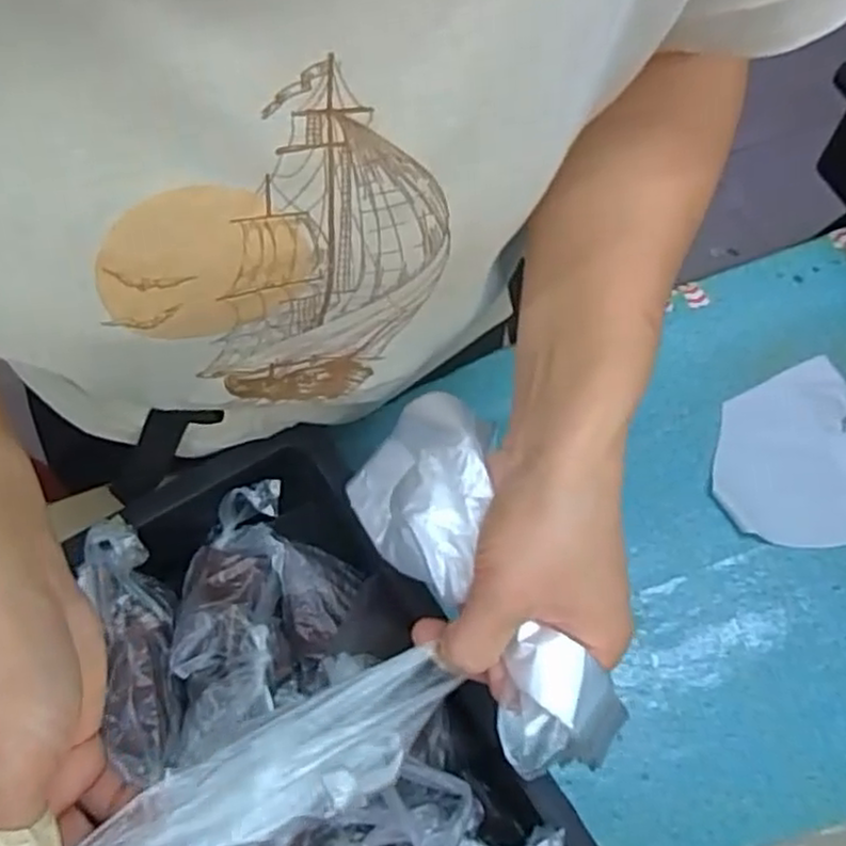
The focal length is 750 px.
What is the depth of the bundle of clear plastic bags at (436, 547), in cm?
32.5
